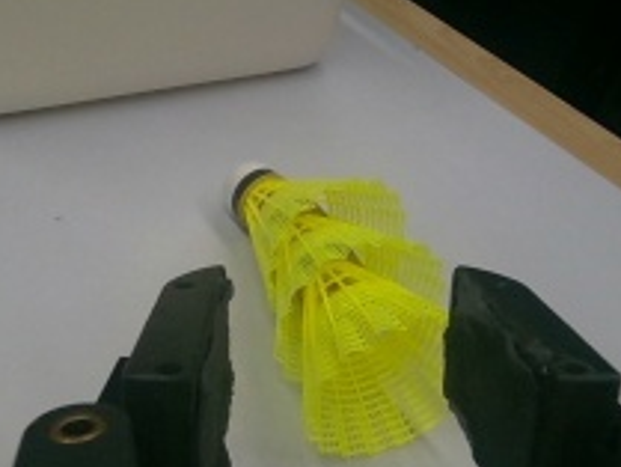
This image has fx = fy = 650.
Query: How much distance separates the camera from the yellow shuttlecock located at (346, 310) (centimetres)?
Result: 20.5
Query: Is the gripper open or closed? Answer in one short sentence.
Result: The gripper is open.
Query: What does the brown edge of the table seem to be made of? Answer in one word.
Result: Wood
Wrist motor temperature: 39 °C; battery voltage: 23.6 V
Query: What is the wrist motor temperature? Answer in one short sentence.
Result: The wrist motor temperature is 39 °C.
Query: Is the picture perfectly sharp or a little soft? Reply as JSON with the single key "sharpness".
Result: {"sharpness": "a little soft"}
